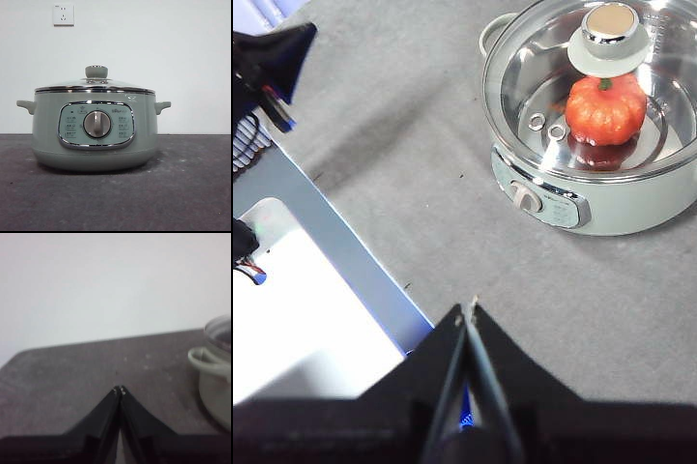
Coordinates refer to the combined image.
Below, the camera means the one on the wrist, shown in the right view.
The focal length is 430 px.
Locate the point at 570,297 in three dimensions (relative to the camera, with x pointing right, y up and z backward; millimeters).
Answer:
(114, -71, -474)

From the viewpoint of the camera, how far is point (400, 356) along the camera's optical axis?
0.494 metres

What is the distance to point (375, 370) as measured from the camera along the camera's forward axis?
1.616 feet

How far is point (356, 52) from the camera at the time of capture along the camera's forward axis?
0.708 metres

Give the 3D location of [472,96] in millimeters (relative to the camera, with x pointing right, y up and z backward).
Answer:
(10, 193, -619)

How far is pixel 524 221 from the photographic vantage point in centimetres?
52.2

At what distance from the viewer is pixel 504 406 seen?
0.078 meters

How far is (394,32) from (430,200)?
1.063 feet

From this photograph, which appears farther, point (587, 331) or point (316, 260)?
point (316, 260)

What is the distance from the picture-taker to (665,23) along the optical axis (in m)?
0.431

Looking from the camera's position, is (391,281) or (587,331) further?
(391,281)

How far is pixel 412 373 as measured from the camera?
8.8 centimetres

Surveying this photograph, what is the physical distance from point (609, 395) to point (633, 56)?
0.315 m

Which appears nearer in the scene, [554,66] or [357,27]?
[554,66]

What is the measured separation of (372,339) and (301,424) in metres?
0.474

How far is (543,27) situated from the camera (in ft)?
1.568

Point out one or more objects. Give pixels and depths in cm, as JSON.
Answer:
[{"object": "pumpkin", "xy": [606, 109], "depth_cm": 43.6}]

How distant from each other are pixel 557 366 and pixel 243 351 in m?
0.378
